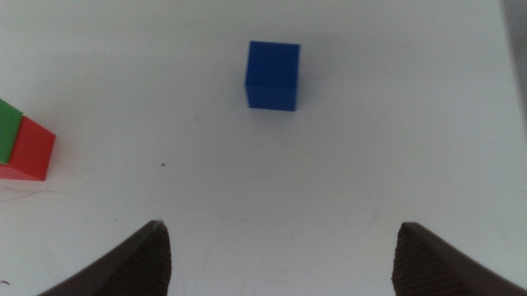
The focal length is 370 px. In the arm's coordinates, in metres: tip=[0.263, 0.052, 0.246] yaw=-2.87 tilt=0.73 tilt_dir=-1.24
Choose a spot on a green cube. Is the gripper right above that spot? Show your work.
Green cube: pixel (10, 114)
Spot straight below the gripper: (285, 278)
Offset right in the image ≈ -0.242 m
Offset up in the image ≈ 0.134 m
Image right, in the arm's axes = (cos(yaw), sin(yaw)) = (cos(-2.87), sin(-2.87)) = (-0.963, -0.268)
Image up, in the arm's axes = (-sin(yaw), cos(yaw)) = (0.268, -0.963)
Move = offset right × image right + offset up × image up = -0.242 × (-0.963, -0.268) + 0.134 × (0.268, -0.963) = (0.269, -0.064) m
Goal = tip + move = (0.263, 0.052) + (0.269, -0.064) = (0.532, -0.012) m
Length of the move = √(0.269² + (-0.064)²) = 0.277 m
Lined up (within 0.02 m)? 0.277 ≥ 0.02, so no
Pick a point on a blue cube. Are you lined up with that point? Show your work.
Blue cube: pixel (272, 77)
Spot straight below the gripper: (285, 278)
Offset right in the image ≈ -0.009 m
Offset up in the image ≈ 0.183 m
Image right, in the arm's axes = (cos(yaw), sin(yaw)) = (cos(-2.87), sin(-2.87)) = (-0.963, -0.268)
Image up, in the arm's axes = (-sin(yaw), cos(yaw)) = (0.268, -0.963)
Move = offset right × image right + offset up × image up = -0.009 × (-0.963, -0.268) + 0.183 × (0.268, -0.963) = (0.058, -0.174) m
Goal = tip + move = (0.263, 0.052) + (0.058, -0.174) = (0.321, -0.122) m
Length of the move = √(0.058² + (-0.174)²) = 0.183 m
Lined up (within 0.02 m)? 0.183 ≥ 0.02, so no
